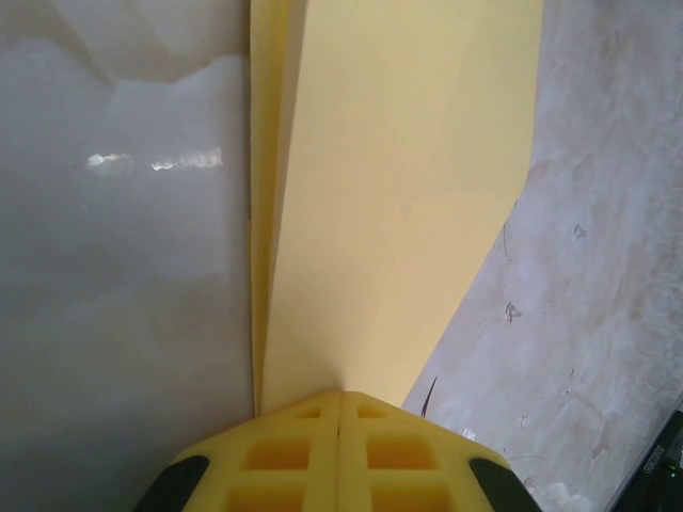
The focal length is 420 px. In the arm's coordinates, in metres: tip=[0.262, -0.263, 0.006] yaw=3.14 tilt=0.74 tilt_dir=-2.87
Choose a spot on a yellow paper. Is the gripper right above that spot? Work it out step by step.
Yellow paper: at (407, 109)
Spot straight below the gripper: (335, 411)
Offset right in the image ≈ 0.020 m
Offset up in the image ≈ 0.065 m
Image right, in the arm's axes = (cos(yaw), sin(yaw)) = (cos(3.14), sin(3.14)) = (-1.000, 0.002)
Image up, in the arm's axes = (-sin(yaw), cos(yaw)) = (-0.002, -1.000)
Move = offset right × image right + offset up × image up = 0.020 × (-1.000, 0.002) + 0.065 × (-0.002, -1.000) = (-0.020, -0.065) m
New position = tip + move = (0.262, -0.263) + (-0.020, -0.065) = (0.242, -0.328) m
Distance to move = √((-0.020)² + (-0.065)²) = 0.068 m
Lined up (within 0.02 m)? 0.068 ≥ 0.02, so no
